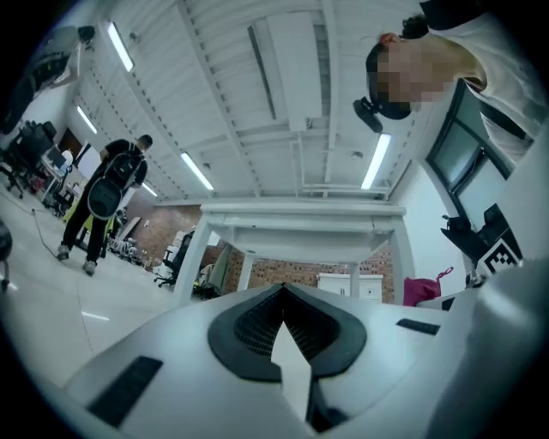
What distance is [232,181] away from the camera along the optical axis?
11.003 feet

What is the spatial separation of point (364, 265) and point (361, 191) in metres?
1.589

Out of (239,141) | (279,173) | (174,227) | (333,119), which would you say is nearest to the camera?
(333,119)

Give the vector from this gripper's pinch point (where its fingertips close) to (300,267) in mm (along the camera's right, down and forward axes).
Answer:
(403, 855, 2253)

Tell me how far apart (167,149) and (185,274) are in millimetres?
3950

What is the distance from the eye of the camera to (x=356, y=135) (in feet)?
6.051

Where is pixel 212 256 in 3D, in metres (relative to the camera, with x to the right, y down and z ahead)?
(-1.562, 0.863, 2.797)

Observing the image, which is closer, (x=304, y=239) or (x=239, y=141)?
(x=304, y=239)

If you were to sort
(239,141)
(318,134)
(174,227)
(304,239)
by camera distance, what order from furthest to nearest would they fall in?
(174,227)
(239,141)
(318,134)
(304,239)

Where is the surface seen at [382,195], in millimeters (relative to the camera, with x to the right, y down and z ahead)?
(2583, -608, 2735)

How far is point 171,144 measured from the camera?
231.9 cm

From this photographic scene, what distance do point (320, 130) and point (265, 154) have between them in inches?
46.99

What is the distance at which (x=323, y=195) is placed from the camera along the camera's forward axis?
3062 mm

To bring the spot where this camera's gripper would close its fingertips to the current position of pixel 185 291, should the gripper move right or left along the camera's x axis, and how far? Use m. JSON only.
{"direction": "left", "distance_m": 0.347}

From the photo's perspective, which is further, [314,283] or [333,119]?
[314,283]

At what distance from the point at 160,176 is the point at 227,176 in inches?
108.81

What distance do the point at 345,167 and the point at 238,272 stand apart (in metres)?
3.137

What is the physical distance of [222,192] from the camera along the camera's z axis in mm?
3782

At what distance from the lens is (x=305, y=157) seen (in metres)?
2.463

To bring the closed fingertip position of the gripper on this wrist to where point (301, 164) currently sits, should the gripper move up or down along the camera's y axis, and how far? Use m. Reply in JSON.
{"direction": "up", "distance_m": 1.115}

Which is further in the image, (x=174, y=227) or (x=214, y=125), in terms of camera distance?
(x=174, y=227)

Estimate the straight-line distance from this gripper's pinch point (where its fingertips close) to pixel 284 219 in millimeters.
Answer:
336

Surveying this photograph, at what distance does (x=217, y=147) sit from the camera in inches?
98.46

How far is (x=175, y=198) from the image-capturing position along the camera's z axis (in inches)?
173.32

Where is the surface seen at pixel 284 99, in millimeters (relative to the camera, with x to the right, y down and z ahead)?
(74, -1666, 1401)

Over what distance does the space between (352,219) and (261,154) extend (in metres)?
2.673

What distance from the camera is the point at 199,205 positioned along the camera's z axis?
3881 mm
